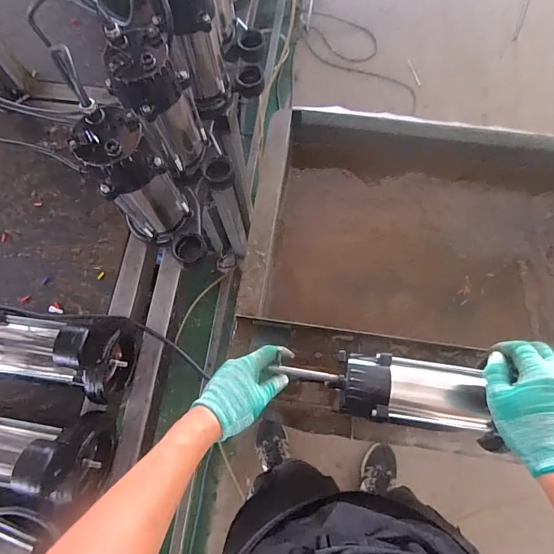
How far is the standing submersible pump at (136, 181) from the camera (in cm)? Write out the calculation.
Endpoints: (84, 115), (171, 239)
Actual span ≈ 21.9 cm
Apparent span = √((171 − 84)² + (239 − 115)²) = 151 px
Focal length ≈ 380 px
Distance = focal length × actual span / apparent span = 380 × 21.9 / 151 = 55.1 cm
